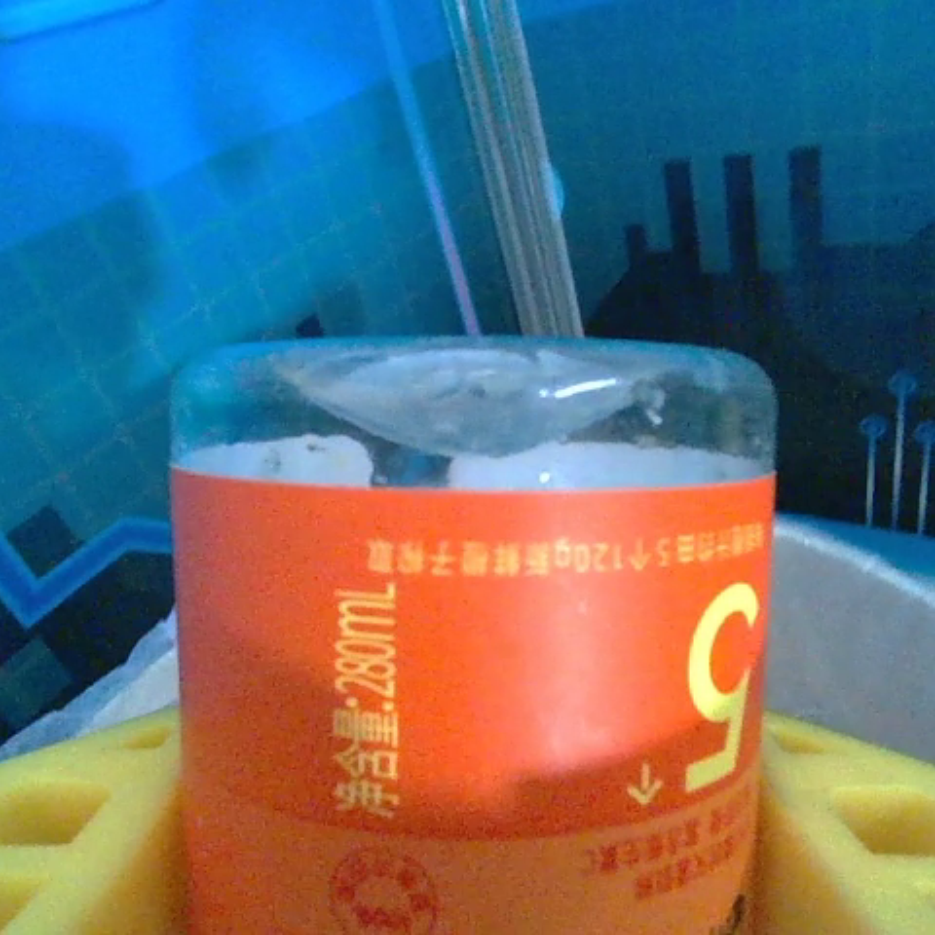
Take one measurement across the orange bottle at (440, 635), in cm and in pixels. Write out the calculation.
Actual span ~ 5.2 cm
Opposite edges: (180, 635), (764, 635)
Span in the image = 764 - 180 = 584 px
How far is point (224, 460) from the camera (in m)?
0.062
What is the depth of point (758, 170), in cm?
50.3
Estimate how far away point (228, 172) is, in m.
0.418
